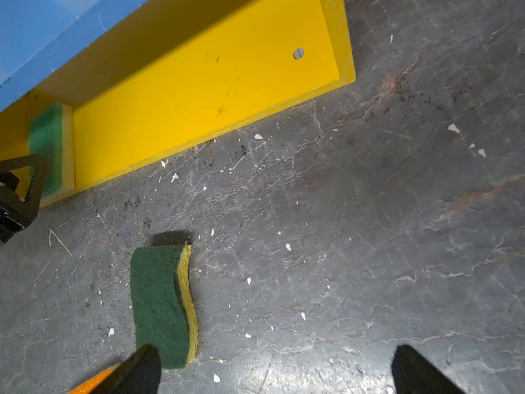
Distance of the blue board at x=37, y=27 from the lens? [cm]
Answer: The blue board at x=37, y=27 sits 14.3 cm from the camera.
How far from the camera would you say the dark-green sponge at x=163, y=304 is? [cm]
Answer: The dark-green sponge at x=163, y=304 lies at roughly 24.5 cm from the camera.
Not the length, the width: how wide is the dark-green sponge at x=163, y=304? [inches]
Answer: The width across the dark-green sponge at x=163, y=304 works out to 2.6 in.
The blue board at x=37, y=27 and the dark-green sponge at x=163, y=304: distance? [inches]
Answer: A string stretched from the blue board at x=37, y=27 to the dark-green sponge at x=163, y=304 would measure 8.4 in.
